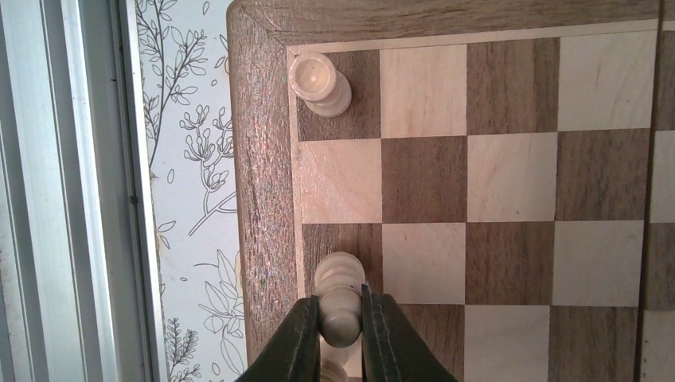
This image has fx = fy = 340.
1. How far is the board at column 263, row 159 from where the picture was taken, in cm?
approximately 12.8 centimetres
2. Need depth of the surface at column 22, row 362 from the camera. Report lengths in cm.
approximately 17.4 centimetres
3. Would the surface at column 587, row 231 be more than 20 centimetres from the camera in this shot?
no
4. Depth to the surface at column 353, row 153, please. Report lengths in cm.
approximately 12.4 centimetres
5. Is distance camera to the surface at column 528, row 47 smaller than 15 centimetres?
yes
